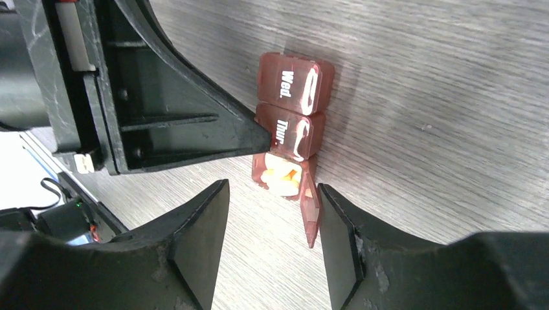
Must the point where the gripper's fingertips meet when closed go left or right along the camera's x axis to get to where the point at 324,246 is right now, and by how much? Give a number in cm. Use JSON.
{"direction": "right", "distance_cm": 2.4}

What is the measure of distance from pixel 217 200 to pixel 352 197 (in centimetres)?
9.2

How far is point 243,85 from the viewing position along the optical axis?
202 mm

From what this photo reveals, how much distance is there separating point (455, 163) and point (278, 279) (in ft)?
0.57

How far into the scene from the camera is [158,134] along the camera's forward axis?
148 millimetres

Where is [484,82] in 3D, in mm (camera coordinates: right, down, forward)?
(91, -32, 121)

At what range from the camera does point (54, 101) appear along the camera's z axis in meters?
0.12

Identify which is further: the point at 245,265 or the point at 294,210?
the point at 245,265

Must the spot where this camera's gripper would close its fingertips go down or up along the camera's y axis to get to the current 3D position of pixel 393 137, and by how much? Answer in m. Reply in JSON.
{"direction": "up", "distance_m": 0.027}

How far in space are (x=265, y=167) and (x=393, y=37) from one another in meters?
0.10

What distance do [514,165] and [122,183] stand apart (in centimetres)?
40.7

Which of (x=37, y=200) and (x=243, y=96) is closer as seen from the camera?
(x=243, y=96)

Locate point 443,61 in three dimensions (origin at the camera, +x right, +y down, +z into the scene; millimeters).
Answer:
(77, -44, 128)

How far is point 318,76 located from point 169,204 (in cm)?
24.8

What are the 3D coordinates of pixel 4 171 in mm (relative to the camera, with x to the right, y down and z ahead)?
(-614, 35, 628)

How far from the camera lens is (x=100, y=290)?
0.155 ft

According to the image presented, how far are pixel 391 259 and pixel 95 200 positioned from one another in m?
0.53

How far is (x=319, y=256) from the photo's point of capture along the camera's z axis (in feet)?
0.69

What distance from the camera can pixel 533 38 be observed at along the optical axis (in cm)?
10.8

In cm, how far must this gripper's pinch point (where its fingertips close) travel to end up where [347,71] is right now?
7.7

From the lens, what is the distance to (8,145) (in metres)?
0.61

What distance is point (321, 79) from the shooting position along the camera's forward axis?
0.14 m

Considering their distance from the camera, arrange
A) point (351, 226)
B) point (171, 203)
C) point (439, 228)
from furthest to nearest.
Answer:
point (171, 203)
point (439, 228)
point (351, 226)

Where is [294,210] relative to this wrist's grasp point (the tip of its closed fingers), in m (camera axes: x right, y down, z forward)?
(0.017, 0.025, 0.061)

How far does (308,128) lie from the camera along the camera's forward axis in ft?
0.51

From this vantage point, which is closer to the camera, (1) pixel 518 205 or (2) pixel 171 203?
(1) pixel 518 205

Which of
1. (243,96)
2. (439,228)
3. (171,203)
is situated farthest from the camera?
(171,203)
